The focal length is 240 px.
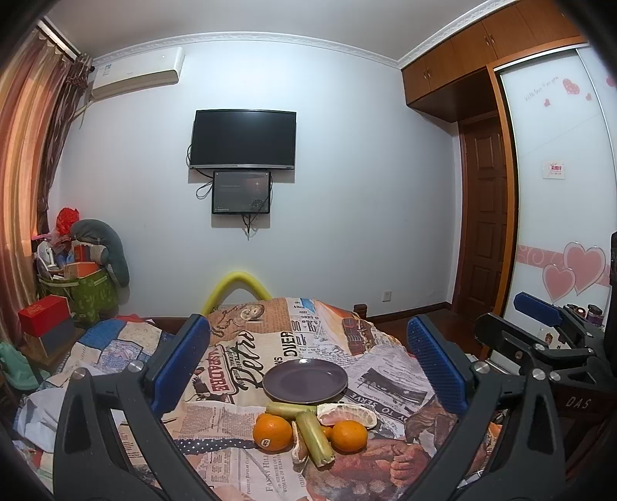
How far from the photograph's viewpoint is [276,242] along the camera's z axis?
5.544 feet

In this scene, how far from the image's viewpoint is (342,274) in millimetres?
1873

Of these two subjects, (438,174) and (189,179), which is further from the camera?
(438,174)

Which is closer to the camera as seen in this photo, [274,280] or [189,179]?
[189,179]

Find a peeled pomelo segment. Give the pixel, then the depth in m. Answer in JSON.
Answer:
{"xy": [347, 416], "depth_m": 0.349}

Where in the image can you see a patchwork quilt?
[112, 343]

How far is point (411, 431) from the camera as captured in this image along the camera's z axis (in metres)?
0.31

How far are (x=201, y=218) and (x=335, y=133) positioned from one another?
1.18 meters

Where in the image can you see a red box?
(44, 314)

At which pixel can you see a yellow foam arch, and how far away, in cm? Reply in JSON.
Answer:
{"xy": [236, 277], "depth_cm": 160.5}

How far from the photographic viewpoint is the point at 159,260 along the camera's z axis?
57.63 inches

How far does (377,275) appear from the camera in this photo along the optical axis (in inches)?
77.48

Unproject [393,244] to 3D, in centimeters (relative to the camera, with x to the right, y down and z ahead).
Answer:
(72.5, -3.6, 196.5)

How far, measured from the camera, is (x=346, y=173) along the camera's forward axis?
175.4 cm

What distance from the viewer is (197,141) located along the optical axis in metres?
1.36

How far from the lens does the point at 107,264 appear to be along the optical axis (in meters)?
1.22

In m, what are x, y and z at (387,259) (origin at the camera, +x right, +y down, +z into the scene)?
(0.674, 0.097, 1.973)

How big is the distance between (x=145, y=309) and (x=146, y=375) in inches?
74.85

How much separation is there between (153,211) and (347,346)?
1.53m

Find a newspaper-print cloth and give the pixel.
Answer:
(239, 466)

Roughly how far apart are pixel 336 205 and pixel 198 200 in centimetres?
101.1

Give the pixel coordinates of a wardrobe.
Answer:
(559, 193)

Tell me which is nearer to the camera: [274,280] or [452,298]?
[274,280]
